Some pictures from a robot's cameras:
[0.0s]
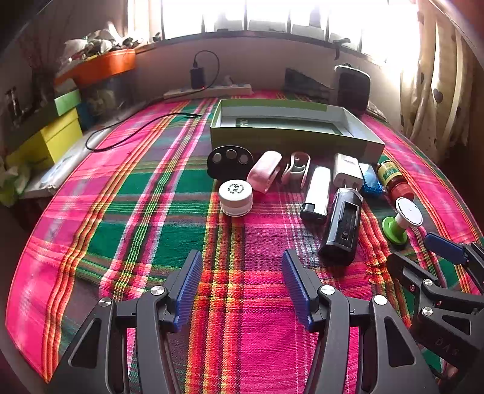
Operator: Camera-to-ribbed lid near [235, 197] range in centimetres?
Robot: It's about 14.1 centimeters away.
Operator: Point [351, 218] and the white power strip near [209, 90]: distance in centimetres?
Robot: It's about 49.0 centimeters.
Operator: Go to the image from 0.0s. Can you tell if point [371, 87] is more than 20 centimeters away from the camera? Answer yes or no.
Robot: Yes
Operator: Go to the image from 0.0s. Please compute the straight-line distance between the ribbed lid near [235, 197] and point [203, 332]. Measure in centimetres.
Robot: Looks like 9.7 centimeters.
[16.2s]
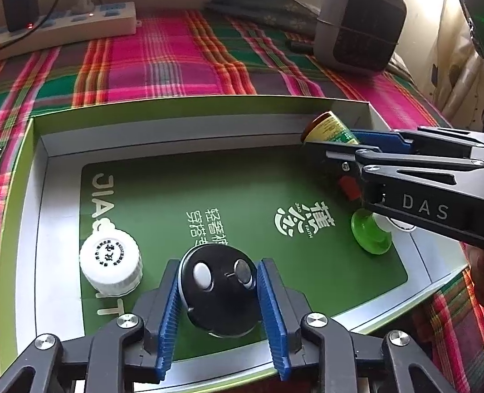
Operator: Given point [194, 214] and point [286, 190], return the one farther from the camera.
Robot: Point [286, 190] is more distant.
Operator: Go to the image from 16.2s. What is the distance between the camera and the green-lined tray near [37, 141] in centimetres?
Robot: That's 12.8 centimeters.
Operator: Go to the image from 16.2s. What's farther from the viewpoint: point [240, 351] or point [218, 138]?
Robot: I'd go with point [218, 138].
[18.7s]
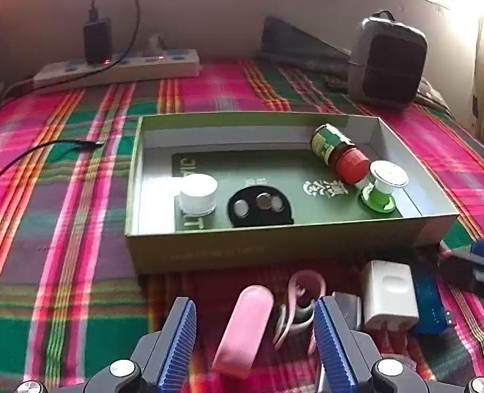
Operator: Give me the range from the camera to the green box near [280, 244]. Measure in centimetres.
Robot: 19.2 centimeters or so.
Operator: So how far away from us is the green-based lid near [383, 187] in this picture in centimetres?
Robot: Roughly 24.7 centimeters.
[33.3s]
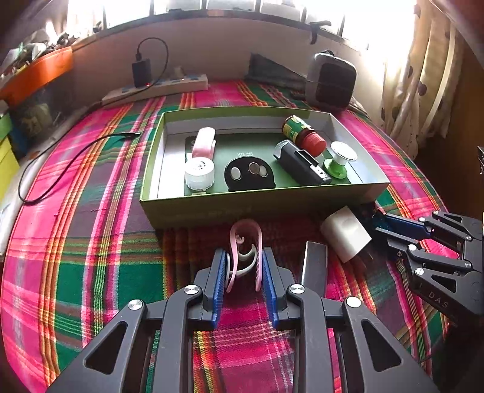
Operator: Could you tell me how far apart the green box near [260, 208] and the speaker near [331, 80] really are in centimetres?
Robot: I get 35.3 centimeters.
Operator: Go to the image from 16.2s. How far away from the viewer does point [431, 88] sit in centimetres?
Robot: Estimated at 44.1 centimeters.
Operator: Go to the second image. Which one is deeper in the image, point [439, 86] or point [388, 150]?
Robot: My answer is point [439, 86].
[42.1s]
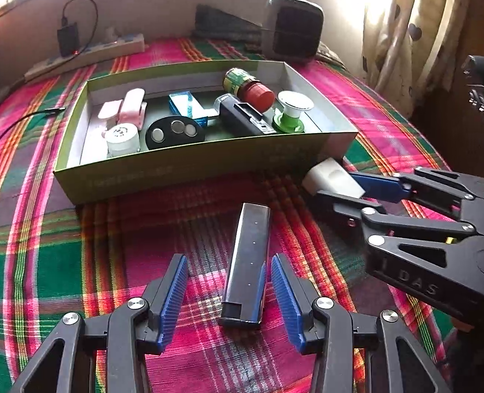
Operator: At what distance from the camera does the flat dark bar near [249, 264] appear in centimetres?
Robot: Roughly 12.1 centimeters.
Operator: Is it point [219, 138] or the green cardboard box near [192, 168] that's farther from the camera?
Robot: Probably point [219, 138].
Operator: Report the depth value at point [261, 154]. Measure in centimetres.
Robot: Depth: 16.2 centimeters.
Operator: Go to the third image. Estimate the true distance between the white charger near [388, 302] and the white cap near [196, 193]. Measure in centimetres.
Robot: My estimate is 14.2 centimeters.
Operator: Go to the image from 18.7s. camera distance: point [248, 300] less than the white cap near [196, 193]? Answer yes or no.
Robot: Yes
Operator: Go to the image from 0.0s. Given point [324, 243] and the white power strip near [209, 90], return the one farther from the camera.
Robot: The white power strip near [209, 90] is more distant.
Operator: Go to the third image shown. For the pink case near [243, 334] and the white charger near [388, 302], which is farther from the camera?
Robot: It would be the white charger.
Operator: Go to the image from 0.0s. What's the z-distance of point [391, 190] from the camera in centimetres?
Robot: It's roughly 15.7 centimeters from the lens.
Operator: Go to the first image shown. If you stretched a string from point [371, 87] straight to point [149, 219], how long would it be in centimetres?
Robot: Close to 80.2 centimeters.
